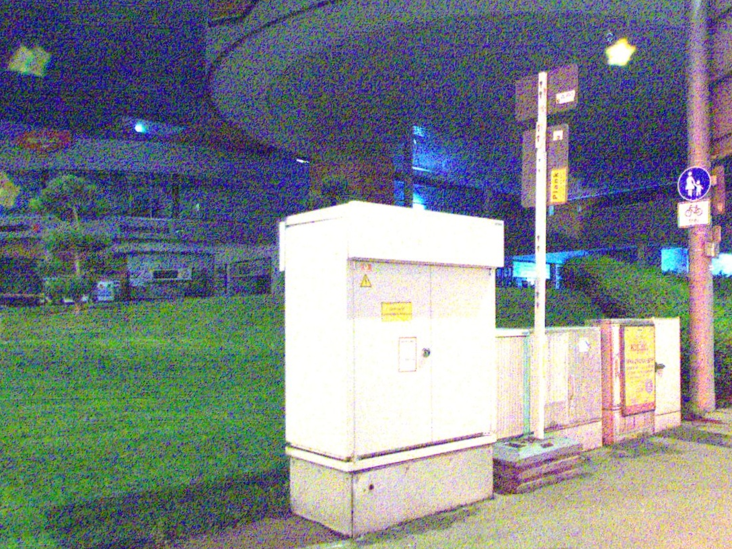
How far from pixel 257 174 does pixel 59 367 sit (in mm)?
48318

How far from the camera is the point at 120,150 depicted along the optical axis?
164 feet

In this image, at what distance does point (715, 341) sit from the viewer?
28.0ft

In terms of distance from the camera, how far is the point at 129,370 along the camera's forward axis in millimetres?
6981

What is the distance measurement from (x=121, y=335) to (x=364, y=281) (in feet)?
20.4

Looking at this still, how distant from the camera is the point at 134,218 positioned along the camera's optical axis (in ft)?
164

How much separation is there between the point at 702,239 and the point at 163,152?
1600 inches

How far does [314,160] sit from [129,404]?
4505 centimetres

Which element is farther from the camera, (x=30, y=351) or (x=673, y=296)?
(x=673, y=296)

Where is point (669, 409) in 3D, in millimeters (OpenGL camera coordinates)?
(3281, -1403, -6909)

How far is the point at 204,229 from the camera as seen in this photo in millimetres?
51488

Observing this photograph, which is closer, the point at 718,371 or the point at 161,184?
the point at 718,371

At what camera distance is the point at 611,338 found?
20.9ft

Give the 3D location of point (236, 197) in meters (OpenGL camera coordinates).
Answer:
(-9.88, 5.66, -52.87)

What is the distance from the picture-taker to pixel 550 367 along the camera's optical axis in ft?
18.5

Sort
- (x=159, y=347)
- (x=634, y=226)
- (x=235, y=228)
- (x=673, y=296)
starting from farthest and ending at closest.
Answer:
(x=235, y=228) > (x=634, y=226) > (x=673, y=296) > (x=159, y=347)

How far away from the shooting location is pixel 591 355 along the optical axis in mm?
6062

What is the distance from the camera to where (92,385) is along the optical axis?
6281 mm

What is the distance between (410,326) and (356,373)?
50cm

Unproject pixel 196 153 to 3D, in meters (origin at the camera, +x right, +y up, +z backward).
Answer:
(-12.55, 8.69, -51.56)

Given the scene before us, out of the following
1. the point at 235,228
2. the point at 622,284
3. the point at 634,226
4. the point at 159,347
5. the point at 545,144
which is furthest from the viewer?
the point at 235,228

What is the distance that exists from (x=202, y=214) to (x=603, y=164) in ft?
117

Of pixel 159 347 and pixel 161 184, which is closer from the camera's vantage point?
pixel 159 347
